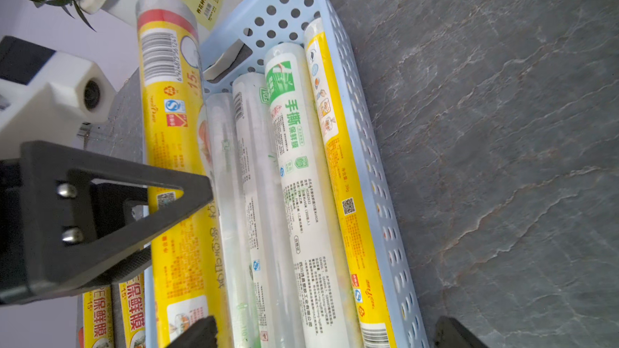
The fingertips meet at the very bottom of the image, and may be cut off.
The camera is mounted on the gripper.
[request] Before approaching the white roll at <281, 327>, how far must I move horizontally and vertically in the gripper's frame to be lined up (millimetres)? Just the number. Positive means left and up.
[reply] 35, -84
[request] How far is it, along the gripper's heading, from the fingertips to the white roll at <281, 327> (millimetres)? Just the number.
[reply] 66
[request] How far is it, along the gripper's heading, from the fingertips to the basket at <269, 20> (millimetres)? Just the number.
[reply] 194
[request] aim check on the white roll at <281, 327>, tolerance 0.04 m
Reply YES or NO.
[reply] NO
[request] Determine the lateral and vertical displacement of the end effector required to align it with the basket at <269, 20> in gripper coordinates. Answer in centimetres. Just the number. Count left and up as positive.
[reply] 5.0, 12.9
